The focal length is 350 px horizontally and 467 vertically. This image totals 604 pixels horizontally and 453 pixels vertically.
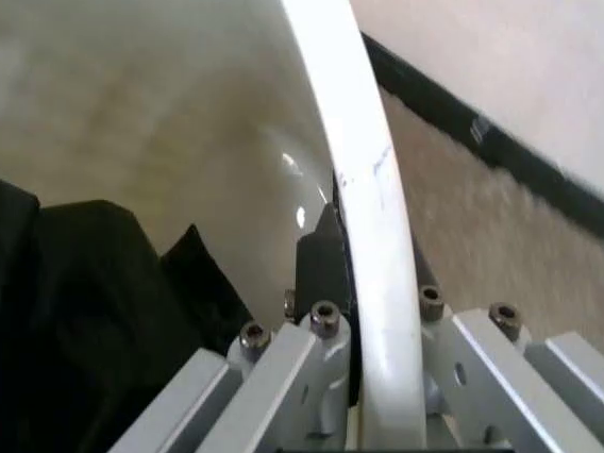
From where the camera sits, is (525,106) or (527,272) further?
(527,272)

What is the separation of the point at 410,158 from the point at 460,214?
0.229 feet

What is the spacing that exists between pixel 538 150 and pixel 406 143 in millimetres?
127

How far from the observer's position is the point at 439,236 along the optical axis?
0.372m

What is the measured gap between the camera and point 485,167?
36.6 centimetres

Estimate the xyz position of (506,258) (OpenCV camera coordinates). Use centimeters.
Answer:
(21.4, 2.5, 35.6)

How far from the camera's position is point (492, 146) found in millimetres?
342

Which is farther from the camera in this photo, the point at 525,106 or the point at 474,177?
the point at 474,177

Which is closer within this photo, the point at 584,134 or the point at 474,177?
the point at 584,134

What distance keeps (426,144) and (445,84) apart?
0.064m

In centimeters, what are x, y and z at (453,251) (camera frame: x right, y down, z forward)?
(16.3, 2.0, 36.8)

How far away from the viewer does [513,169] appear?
345 mm

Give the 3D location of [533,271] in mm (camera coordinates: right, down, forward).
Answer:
(239, 35, 350)

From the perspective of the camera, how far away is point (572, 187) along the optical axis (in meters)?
0.311

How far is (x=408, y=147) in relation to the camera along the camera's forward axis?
38.6 cm

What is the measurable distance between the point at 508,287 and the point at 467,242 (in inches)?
2.07

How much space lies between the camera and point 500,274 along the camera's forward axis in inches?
14.04

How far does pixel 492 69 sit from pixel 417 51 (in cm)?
6.7

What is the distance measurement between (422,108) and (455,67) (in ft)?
0.223

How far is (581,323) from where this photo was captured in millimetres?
338

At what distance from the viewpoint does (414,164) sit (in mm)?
383
